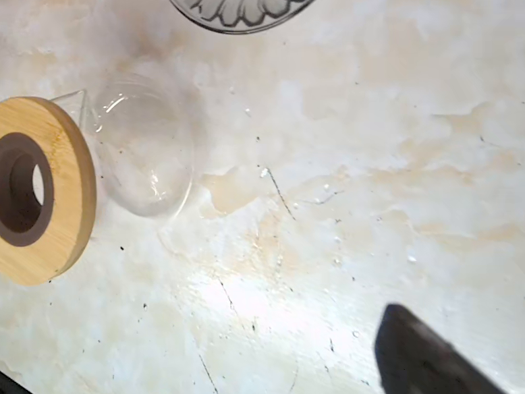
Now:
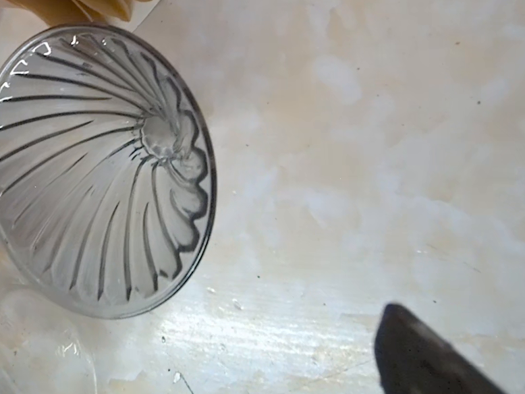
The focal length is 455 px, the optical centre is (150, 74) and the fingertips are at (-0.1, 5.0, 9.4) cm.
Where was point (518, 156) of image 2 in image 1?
out of view
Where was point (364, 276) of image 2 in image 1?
[458, 81]
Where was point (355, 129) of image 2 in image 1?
out of view
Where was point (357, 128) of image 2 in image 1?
out of view
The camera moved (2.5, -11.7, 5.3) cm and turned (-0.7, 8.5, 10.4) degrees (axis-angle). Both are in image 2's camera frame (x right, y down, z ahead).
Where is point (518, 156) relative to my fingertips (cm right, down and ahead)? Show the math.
In image 1: out of view, so can't triangulate
Depth ≈ 18.8 cm
Right of the camera ≈ 15.3 cm
Down from the camera ≈ 3.2 cm
Offset = (right, down, depth) - fingertips = (15.3, 3.2, 18.8) - (-0.1, 5.0, 9.4) = (15.4, -1.8, 9.4) cm
Would closing now pinch that exact spot? no
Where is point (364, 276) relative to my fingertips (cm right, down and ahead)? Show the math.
In image 1: (458, 81)
Lens distortion: small
Corrected for the turn = (458, 81) rotated by (0.7, -8.5, -10.4) degrees = (365, 30)
Disparity in y = 30 - 276 = -246 px
Pixels from centre = 30 - 74 = -44 px
Depth = (focal length * move down - pixels from centre * move ahead) / disparity = (455 * (-11.7) - (-44) * 5.3) / (-246) = (-5323.5 - (-233.2)) / (-246) = -5090.3 / (-246) = 20.7 cm
Right of the camera ≈ 9.8 cm
Down from the camera ≈ 8.7 cm
Offset = (right, down, depth) - fingertips = (9.8, 8.7, 20.7) - (-0.1, 5.0, 9.4) = (9.9, 3.7, 11.3) cm
Would closing now pinch that exact spot? no
